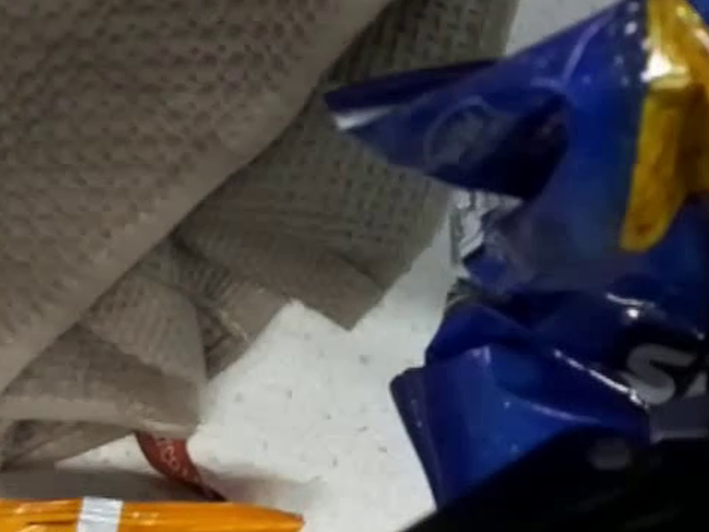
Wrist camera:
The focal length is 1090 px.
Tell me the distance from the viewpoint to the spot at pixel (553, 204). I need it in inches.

Roughly 5.9 in.

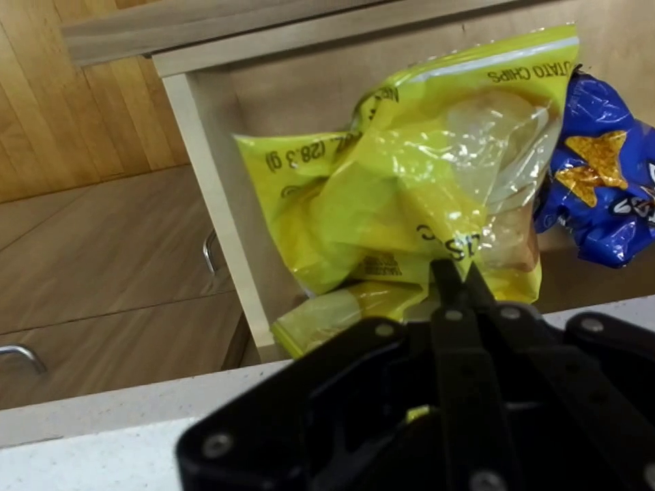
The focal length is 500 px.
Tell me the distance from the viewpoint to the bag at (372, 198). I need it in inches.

Roughly 5.8 in.

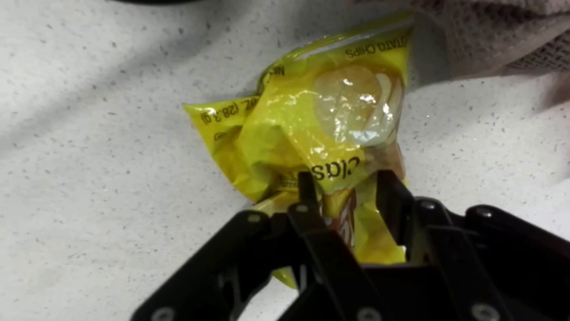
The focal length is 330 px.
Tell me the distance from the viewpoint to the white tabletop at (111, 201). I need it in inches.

Roughly 7.7 in.

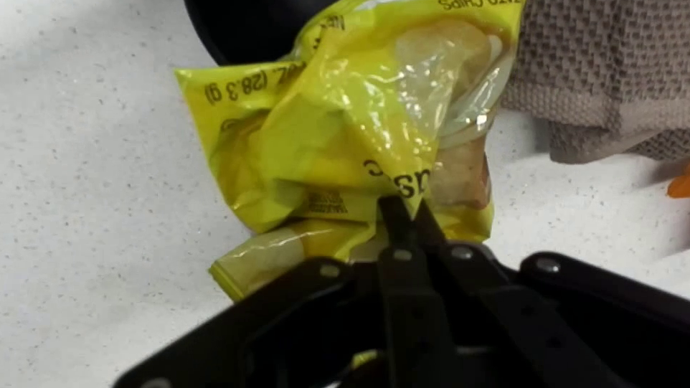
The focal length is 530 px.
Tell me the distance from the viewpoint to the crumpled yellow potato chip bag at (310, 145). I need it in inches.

Roughly 5.9 in.

